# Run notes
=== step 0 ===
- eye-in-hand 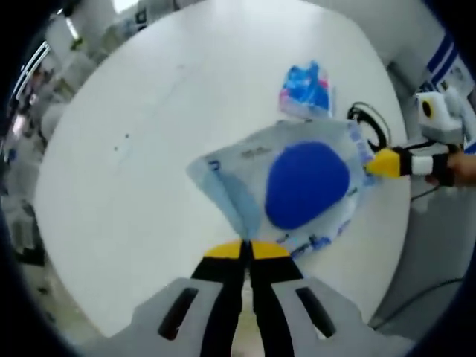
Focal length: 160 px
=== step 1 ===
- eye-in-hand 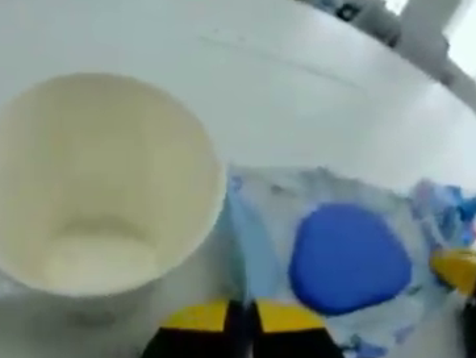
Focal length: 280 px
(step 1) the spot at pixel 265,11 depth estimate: 53.1 cm
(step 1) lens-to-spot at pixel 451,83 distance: 182.6 cm
